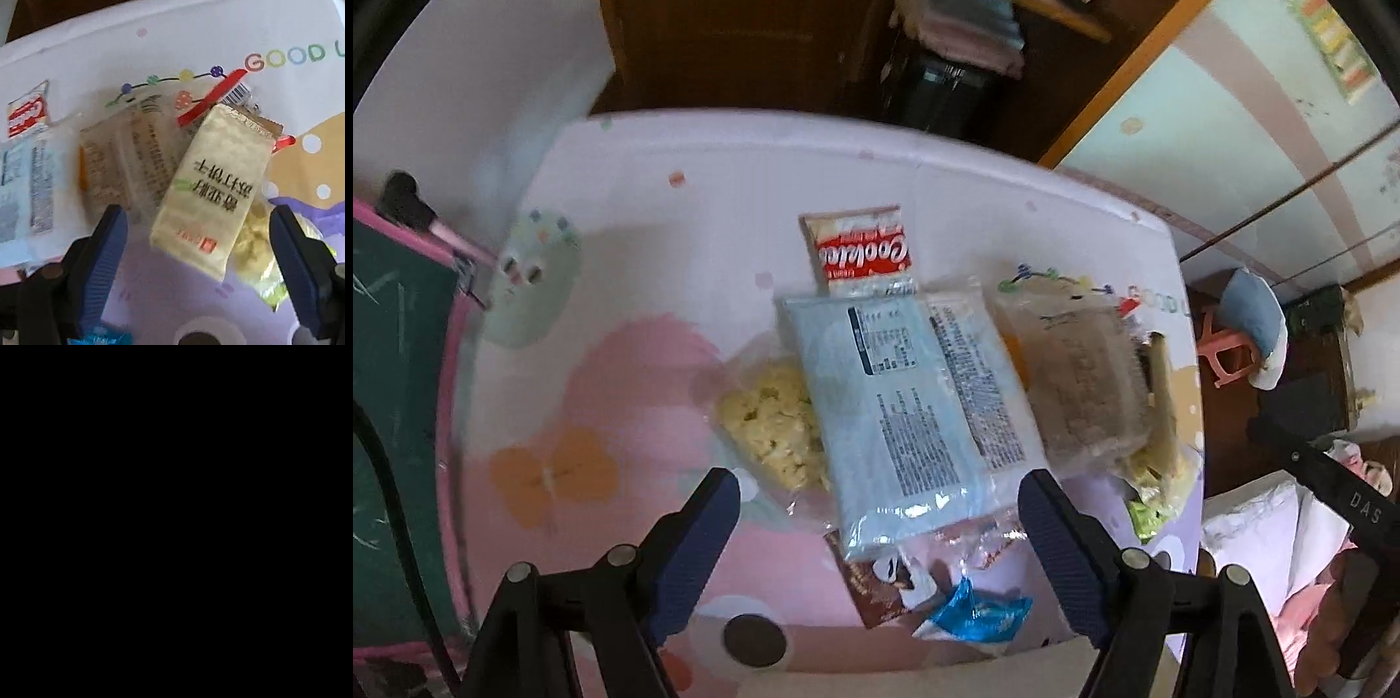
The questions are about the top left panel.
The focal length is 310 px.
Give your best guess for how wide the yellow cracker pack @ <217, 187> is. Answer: 5.8 centimetres.
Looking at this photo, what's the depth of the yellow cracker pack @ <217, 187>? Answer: 20.6 centimetres.
